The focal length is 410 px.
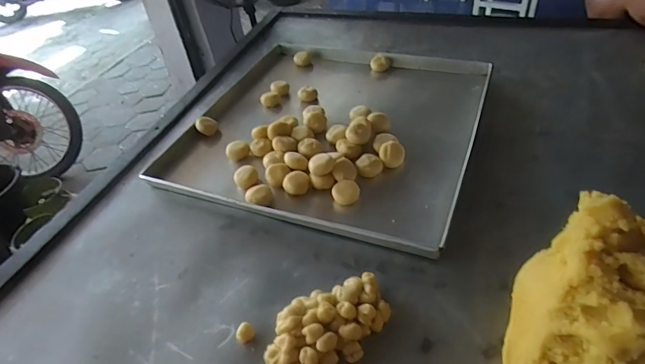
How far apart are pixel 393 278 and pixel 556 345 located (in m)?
0.209

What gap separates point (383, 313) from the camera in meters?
0.474

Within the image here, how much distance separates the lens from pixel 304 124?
0.738 metres

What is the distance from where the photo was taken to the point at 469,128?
688 mm

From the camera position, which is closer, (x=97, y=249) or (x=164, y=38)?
(x=97, y=249)

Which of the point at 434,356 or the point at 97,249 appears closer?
the point at 434,356

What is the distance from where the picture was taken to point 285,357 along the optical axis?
43.9 cm

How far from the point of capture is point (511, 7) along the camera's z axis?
93.47 inches

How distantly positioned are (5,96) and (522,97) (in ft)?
6.897

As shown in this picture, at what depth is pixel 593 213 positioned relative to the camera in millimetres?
332

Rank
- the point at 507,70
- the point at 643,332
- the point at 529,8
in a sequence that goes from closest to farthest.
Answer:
the point at 643,332 → the point at 507,70 → the point at 529,8

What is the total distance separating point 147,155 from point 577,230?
692 mm

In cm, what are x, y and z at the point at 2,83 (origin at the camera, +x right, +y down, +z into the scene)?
(-143.2, -44.1, 181.7)

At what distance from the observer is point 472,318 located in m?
0.470

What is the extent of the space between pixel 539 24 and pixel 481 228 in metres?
0.707

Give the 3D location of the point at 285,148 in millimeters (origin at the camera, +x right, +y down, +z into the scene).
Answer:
(-63, -57, 691)

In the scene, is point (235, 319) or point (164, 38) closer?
point (235, 319)

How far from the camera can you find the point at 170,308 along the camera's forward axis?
1.712ft

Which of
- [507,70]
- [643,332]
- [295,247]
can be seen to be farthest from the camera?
[507,70]

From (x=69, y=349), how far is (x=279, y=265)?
272 millimetres

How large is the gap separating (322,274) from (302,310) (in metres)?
0.083

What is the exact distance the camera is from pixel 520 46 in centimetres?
93.3

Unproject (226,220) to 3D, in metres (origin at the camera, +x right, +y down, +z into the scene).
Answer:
(-0.146, 0.059, 0.617)
